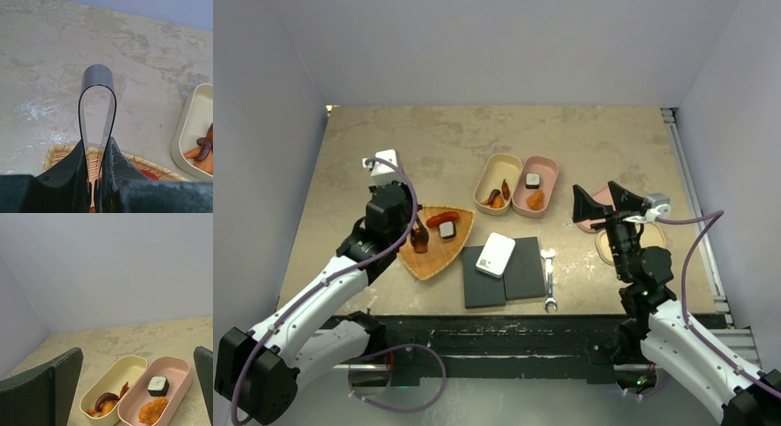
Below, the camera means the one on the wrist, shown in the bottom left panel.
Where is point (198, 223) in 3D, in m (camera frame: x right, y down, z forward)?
(0.252, -0.265, 0.495)

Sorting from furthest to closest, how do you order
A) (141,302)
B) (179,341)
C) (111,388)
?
(141,302) > (179,341) > (111,388)

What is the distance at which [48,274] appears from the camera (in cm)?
84.8

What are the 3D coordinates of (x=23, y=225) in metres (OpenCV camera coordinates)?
(-0.303, -0.349, 0.780)

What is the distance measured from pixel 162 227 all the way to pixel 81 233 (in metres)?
0.279

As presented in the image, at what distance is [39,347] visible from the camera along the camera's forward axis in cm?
95.5

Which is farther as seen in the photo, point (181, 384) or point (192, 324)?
point (192, 324)

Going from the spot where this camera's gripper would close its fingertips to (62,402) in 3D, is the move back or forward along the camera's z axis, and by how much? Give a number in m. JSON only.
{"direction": "back", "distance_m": 0.031}

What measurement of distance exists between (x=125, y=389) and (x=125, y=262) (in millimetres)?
413

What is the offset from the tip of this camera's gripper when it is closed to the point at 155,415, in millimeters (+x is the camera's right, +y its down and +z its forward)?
(70, 157, 212)

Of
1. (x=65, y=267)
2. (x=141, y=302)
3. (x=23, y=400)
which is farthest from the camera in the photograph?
(x=65, y=267)

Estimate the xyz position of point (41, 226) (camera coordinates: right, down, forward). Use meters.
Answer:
(-0.227, -0.333, 0.744)

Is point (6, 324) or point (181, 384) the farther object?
point (6, 324)

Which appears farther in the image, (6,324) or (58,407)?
(6,324)

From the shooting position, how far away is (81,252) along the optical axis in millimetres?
719

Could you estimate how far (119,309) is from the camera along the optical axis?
0.770 m

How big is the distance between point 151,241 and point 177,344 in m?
0.325

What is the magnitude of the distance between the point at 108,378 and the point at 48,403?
428 millimetres

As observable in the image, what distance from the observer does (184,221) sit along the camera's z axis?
1.671 ft

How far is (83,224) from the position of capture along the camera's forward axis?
66.0 centimetres

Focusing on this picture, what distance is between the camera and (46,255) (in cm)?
80.0

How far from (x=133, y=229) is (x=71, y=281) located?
0.333 m

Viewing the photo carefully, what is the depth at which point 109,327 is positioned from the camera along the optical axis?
838mm

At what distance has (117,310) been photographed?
0.777 metres

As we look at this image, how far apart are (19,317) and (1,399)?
0.943m

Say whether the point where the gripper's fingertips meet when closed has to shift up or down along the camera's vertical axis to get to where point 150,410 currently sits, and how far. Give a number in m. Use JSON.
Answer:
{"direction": "down", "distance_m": 0.148}

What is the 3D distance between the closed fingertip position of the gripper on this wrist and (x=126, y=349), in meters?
0.501
